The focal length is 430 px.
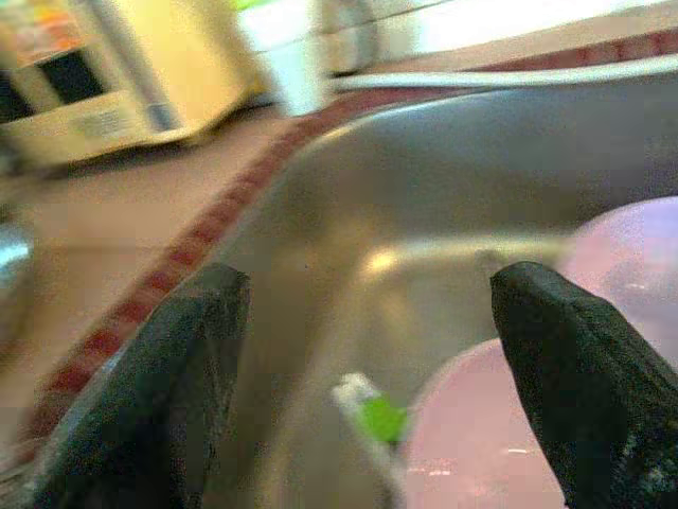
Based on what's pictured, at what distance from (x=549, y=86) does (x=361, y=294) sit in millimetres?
198

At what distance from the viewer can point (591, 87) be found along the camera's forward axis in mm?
257

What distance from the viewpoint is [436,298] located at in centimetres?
33.7

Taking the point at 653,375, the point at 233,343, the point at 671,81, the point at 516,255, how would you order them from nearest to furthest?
the point at 653,375 < the point at 233,343 < the point at 671,81 < the point at 516,255

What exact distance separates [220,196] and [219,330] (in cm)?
20.7

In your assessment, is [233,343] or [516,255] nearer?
[233,343]

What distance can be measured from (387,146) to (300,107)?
0.239ft

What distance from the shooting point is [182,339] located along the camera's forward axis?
0.07 meters

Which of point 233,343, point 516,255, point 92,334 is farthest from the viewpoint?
point 516,255

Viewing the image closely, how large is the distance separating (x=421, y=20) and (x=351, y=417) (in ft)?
1.03

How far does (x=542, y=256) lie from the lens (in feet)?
1.04

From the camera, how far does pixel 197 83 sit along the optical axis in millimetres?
315

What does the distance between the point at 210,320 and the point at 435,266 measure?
0.966ft

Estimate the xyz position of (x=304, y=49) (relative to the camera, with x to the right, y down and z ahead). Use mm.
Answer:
(-24, -144, 307)

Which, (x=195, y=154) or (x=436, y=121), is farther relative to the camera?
(x=195, y=154)

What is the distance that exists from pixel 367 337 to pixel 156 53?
0.821 ft

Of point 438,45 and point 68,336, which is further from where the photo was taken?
point 438,45

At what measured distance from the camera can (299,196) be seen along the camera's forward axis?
1.033 feet

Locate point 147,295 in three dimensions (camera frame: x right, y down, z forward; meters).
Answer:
(-0.094, 0.023, 0.211)

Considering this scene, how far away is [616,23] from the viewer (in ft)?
1.00

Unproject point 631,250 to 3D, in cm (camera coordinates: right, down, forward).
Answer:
(18.1, 0.1, 26.1)

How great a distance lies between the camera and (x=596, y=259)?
26.6 cm

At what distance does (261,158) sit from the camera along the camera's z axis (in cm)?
30.6
